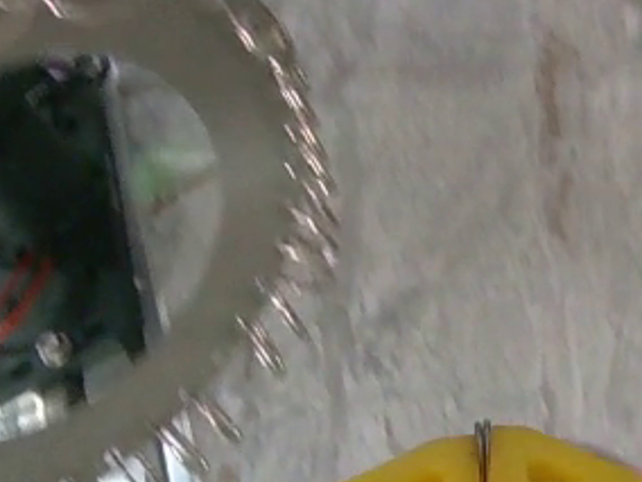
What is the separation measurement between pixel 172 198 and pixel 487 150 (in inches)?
6.31

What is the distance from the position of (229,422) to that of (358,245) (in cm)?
8.8

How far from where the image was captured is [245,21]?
192 mm

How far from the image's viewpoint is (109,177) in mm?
470

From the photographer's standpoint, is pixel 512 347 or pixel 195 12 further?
pixel 512 347

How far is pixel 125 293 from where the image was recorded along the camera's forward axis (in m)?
0.42

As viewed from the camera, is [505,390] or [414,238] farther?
[414,238]

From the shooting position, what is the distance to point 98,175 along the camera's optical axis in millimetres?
462

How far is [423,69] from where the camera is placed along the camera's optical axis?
43.3 centimetres

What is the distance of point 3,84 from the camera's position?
0.38 meters

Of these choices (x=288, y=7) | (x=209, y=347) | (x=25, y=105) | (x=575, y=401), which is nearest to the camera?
(x=209, y=347)

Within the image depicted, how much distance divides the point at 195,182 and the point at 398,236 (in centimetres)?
12.2

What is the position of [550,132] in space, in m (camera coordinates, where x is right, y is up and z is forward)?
(0.101, 0.047, 0.378)

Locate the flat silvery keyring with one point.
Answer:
[249, 195]

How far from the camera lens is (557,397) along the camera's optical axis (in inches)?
12.26

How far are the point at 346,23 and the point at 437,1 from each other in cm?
5.2

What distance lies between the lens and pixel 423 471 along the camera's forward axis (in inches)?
3.33

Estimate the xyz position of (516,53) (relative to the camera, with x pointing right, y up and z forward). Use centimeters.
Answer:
(9.4, 9.0, 41.3)
